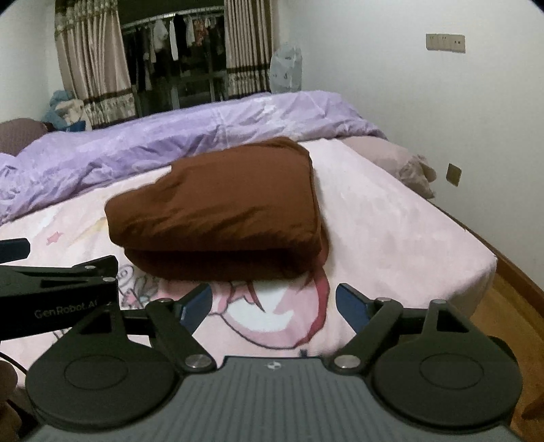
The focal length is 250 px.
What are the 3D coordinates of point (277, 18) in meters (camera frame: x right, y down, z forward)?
(0.021, -2.381, 2.146)

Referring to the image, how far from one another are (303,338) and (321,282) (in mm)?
74

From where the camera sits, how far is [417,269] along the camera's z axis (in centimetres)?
28.7

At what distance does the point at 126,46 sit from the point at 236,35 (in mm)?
1433

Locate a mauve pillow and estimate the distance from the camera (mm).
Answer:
(384, 153), 665 mm

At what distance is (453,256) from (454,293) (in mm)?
68

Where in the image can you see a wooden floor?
(510, 306)

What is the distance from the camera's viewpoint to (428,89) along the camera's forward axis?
100.0 centimetres

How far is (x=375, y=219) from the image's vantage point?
1.254 feet

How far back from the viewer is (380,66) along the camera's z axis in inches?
49.48

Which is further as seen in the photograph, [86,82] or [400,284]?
[86,82]

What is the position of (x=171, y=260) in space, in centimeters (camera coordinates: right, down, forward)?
(-13.0, 3.9, 29.6)

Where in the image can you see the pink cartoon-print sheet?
[391,238]

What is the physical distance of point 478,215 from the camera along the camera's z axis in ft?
3.052

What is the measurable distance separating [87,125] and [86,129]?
0.042 m

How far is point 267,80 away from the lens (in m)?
2.464

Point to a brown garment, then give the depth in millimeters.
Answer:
(221,211), 276 millimeters

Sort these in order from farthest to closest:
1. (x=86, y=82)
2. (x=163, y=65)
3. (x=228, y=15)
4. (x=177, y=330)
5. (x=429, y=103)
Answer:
(x=163, y=65) > (x=228, y=15) > (x=86, y=82) > (x=429, y=103) > (x=177, y=330)

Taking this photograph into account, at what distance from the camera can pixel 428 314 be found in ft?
0.244

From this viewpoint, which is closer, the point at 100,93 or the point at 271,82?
the point at 100,93

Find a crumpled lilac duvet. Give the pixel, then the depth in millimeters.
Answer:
[170, 136], 707 millimeters

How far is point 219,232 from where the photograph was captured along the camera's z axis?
26.4 centimetres
